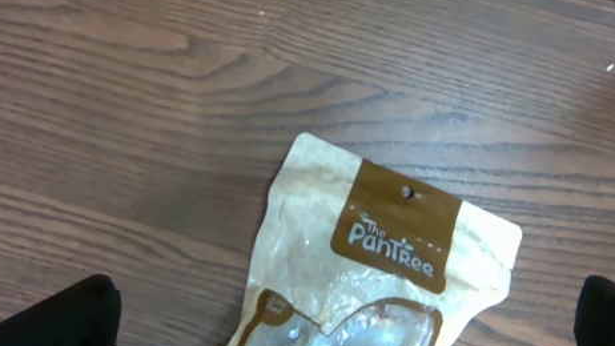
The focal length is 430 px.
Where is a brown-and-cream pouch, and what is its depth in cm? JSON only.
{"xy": [384, 258], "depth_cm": 24.7}
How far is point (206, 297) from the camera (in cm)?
27.2
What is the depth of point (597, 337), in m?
0.080
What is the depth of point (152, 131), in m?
0.279
